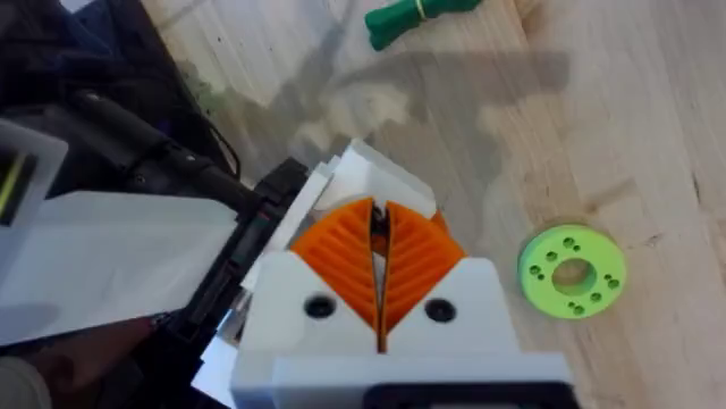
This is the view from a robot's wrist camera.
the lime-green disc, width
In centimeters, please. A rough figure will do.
Roughly 9 centimeters.
